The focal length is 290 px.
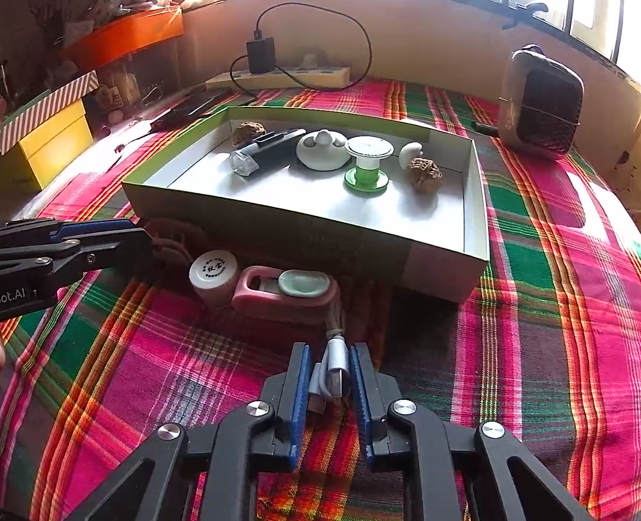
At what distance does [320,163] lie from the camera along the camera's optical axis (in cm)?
22.4

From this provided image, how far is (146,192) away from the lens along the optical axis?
171 millimetres

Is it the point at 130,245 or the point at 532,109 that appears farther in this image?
the point at 532,109

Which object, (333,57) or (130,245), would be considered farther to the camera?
(333,57)

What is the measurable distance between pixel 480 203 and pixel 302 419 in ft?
0.491

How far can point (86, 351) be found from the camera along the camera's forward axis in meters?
0.127

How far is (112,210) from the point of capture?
0.716 ft

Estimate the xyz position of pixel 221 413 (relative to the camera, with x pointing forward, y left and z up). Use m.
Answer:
(0.109, 0.044, -0.066)

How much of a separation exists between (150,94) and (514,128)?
0.647 metres

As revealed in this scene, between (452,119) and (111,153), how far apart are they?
479 millimetres

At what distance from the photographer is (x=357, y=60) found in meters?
0.470

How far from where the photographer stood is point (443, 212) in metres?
0.192

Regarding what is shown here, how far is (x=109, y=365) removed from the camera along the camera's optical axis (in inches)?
4.82

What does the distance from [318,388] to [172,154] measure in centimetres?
22.3

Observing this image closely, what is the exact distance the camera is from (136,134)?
1.138ft

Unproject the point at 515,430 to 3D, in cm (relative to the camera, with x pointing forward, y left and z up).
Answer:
(9.5, -9.1, -7.7)

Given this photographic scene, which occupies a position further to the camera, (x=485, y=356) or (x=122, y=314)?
(x=122, y=314)
